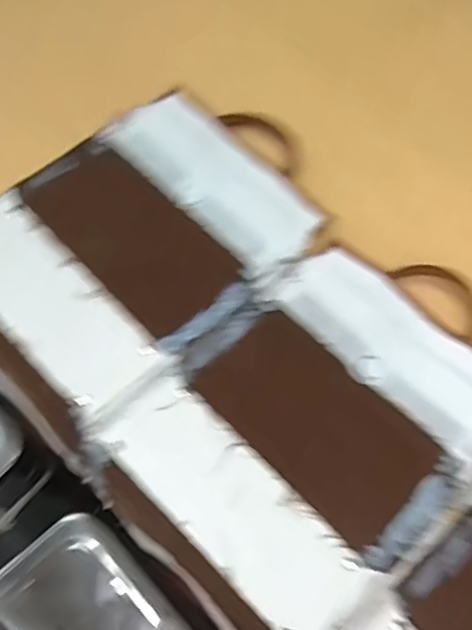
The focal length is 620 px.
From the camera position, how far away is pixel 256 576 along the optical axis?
1.579 feet

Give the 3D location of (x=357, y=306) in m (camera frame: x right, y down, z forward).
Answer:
(0.113, -0.007, 0.593)

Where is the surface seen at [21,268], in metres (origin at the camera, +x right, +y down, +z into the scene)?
(-0.203, -0.043, 0.589)

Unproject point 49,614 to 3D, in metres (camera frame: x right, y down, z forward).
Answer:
(-0.215, 0.345, 0.683)

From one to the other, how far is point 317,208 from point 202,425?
0.894 ft

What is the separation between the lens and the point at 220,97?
694 mm

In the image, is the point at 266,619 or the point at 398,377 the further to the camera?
the point at 398,377

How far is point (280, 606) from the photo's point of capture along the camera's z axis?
18.55 inches

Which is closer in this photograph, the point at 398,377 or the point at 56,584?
the point at 398,377

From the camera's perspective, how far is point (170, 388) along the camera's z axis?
550 millimetres

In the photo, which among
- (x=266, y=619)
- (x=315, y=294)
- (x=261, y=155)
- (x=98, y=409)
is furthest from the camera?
(x=261, y=155)

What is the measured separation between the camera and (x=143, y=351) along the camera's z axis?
0.566 meters

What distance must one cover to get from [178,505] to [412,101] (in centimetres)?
50.8

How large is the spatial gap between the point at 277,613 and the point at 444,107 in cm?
56.5

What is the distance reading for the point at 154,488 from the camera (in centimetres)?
50.7

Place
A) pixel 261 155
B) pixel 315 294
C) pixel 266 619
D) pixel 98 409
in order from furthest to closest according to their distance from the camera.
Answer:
pixel 261 155
pixel 315 294
pixel 98 409
pixel 266 619

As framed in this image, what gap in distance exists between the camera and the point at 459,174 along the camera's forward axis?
723 mm

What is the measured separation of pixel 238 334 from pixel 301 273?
0.286 ft

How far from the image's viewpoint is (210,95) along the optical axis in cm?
69.4

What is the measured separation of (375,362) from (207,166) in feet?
0.842

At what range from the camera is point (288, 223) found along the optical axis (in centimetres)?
64.0

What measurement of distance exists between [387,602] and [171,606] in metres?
0.310

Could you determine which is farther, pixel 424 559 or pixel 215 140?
pixel 215 140
